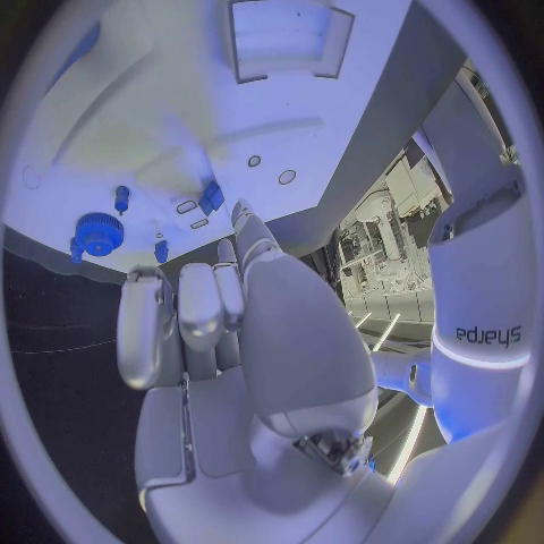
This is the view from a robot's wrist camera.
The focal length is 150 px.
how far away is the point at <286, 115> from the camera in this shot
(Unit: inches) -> 4.2
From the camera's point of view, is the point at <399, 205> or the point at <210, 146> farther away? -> point at <399, 205>
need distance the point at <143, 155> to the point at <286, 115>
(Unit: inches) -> 4.9
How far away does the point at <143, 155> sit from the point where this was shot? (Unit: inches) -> 3.4
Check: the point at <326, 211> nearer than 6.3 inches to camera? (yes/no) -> No
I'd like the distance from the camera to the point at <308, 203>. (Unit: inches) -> 10.4
